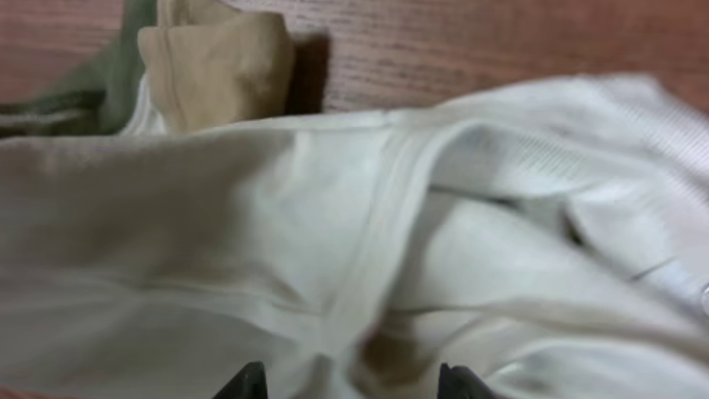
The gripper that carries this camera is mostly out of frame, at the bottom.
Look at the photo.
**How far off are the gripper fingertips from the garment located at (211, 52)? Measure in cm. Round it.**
12

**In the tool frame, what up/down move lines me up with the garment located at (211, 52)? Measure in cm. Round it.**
up: 5

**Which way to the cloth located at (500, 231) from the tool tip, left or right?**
right

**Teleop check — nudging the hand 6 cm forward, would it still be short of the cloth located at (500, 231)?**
no

